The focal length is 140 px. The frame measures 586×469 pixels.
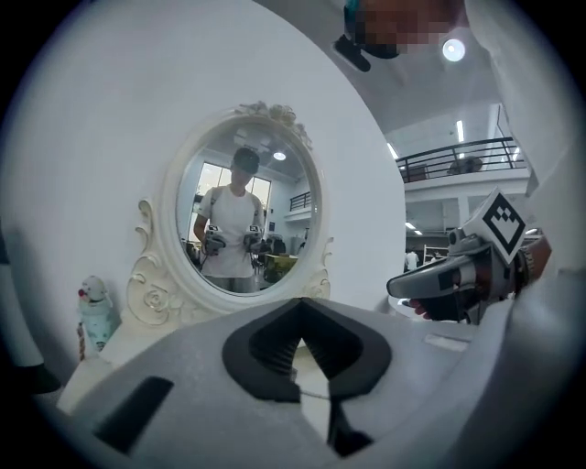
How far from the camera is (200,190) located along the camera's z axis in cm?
33.0

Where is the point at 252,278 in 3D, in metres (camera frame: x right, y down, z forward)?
(-0.142, 0.148, 0.416)

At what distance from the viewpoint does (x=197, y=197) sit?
0.325 meters

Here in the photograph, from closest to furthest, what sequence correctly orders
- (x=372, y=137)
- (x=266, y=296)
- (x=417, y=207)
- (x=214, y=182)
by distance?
(x=214, y=182), (x=266, y=296), (x=372, y=137), (x=417, y=207)

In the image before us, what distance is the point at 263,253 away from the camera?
1.451 ft

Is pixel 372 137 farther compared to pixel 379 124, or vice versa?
pixel 379 124

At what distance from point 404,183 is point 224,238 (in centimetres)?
378.4

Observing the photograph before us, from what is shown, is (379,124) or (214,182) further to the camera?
(379,124)

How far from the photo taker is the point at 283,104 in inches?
15.83

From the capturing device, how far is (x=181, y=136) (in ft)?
0.820

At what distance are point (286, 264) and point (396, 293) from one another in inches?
14.76

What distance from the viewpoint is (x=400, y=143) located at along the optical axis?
11.315 ft

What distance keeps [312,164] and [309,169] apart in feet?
0.070

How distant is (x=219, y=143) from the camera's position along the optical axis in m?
0.344

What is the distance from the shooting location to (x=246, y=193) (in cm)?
41.1

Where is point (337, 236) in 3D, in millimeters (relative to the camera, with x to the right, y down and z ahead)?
(187, 20, 625)

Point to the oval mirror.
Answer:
(244, 216)

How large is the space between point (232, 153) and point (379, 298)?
1301 millimetres
